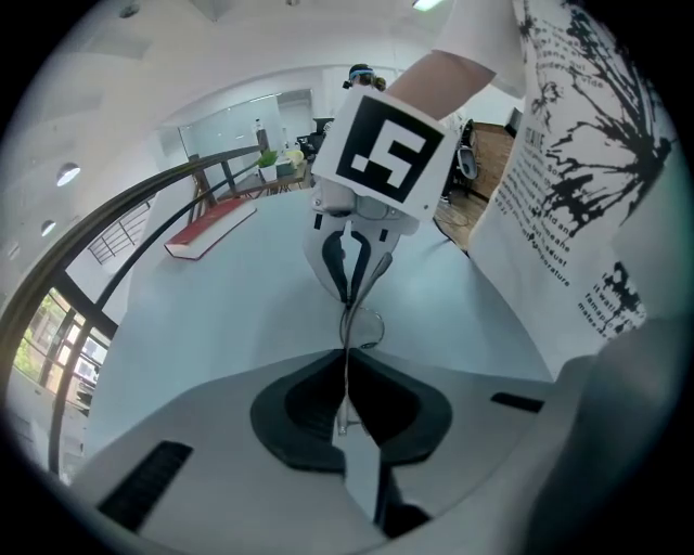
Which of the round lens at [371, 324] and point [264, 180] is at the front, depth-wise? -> the round lens at [371, 324]
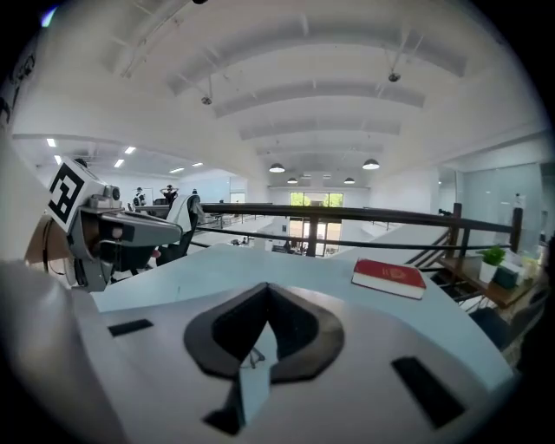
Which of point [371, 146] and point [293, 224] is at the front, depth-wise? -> point [371, 146]
